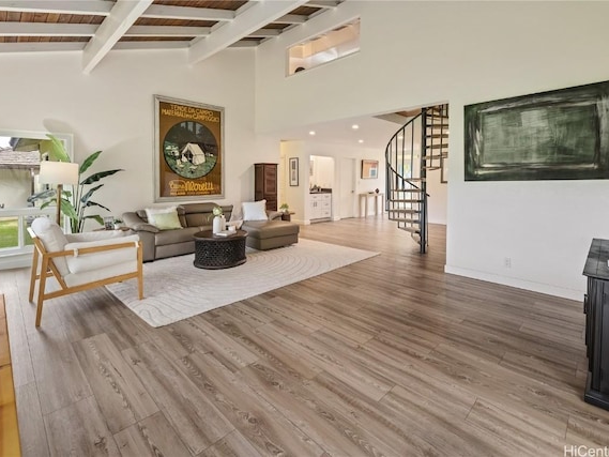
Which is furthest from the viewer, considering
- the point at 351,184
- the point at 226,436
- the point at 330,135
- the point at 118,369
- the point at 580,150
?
the point at 351,184

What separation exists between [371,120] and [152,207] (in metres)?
4.67

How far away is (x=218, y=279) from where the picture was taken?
14.0 feet

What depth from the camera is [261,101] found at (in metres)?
7.59

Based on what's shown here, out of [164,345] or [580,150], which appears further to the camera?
[580,150]

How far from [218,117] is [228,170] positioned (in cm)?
117

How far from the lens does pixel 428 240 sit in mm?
7157

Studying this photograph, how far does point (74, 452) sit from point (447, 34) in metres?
5.48

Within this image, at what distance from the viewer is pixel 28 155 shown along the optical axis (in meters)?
5.00

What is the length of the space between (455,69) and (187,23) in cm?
429

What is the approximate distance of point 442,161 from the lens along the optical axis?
6.85 metres

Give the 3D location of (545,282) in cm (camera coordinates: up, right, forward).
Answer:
(-63, 283, 373)

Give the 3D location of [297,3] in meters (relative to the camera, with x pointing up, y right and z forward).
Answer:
(2.69, -0.09, 3.86)

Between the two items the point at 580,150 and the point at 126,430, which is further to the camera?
the point at 580,150

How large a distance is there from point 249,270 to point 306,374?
8.81 ft

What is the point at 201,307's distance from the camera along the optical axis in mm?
3337

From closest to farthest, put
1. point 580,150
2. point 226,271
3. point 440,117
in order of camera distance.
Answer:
point 580,150
point 226,271
point 440,117

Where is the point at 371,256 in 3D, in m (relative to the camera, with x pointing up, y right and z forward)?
(-0.49, 1.19, 5.64)

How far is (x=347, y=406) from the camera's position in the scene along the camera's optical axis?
1.87 metres

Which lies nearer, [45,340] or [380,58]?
[45,340]

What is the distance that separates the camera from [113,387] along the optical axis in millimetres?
2040

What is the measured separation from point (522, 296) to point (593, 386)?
6.38ft

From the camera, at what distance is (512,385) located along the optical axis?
6.71 ft
